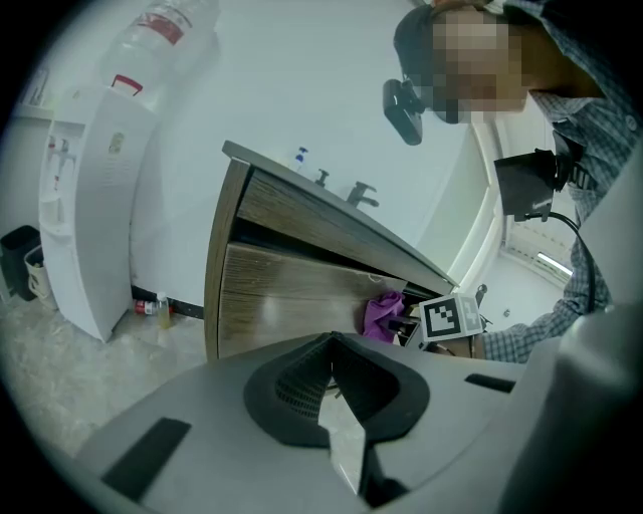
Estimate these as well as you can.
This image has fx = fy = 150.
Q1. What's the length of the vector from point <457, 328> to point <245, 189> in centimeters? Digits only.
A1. 30.6

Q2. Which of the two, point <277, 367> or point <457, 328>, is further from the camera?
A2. point <457, 328>

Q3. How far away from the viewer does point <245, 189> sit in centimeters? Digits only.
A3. 13.1

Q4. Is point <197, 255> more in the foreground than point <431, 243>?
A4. Yes

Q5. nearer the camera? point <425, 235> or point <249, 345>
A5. point <249, 345>

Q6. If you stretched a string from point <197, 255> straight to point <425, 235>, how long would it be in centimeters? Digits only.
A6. 139.8

